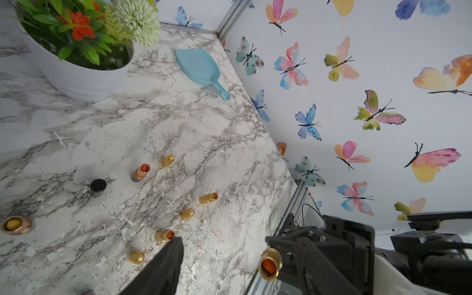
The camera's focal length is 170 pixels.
**Estimate the camera's range to the potted plant.
Options: 205 mm | 420 mm**
205 mm

**How far is the plant pot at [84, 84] beyond where the jaws currently end, along the gripper axis?
Options: 145 mm | 208 mm | 101 mm | 298 mm**
208 mm

**how far is the potted plant off the gripper line vertically in the hand cam
Options: 115 mm up | 115 mm down**
115 mm up

**What left-right shift would put the TCP in line with the plant pot?
Options: 237 mm to the right | 237 mm to the left**
237 mm to the left

**Looking through the gripper camera, what's the vertical distance between the gripper's aim line and the plant pot?
Options: 58 mm up | 58 mm down**
58 mm up

**Left/right offset of the potted plant with respect to the end effector?
Options: 195 mm to the left | 195 mm to the right**
195 mm to the left

